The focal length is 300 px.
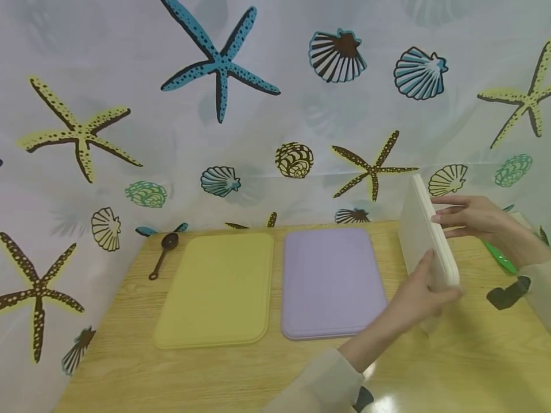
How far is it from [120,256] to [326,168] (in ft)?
1.69

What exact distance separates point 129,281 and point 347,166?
570mm

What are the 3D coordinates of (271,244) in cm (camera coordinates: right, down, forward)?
(-0.7, 10.7, 77.7)

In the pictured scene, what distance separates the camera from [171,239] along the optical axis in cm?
82.5

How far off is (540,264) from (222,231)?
0.68 meters

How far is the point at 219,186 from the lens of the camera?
720 millimetres

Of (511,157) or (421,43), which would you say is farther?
(511,157)

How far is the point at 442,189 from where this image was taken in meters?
0.70

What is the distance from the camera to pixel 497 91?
0.51 m

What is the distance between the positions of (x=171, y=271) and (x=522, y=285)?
683 mm

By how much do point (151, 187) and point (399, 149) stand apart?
557mm

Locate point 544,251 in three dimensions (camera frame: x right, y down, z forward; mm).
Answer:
(346, 64, 348)

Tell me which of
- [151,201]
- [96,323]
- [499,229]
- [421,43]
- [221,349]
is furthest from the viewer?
[151,201]

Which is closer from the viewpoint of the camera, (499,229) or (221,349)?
(499,229)

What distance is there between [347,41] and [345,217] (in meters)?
0.46

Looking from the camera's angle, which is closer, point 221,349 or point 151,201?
point 221,349

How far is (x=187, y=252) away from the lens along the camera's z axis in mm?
789

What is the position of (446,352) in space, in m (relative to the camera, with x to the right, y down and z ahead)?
(0.305, 0.292, 0.512)

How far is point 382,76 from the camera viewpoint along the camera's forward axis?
1.688ft

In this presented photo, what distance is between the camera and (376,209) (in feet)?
2.50

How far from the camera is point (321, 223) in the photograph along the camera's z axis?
0.80m

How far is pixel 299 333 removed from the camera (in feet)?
1.93

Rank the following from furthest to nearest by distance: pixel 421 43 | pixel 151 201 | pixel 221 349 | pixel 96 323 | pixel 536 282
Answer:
pixel 151 201 > pixel 96 323 > pixel 221 349 > pixel 421 43 > pixel 536 282
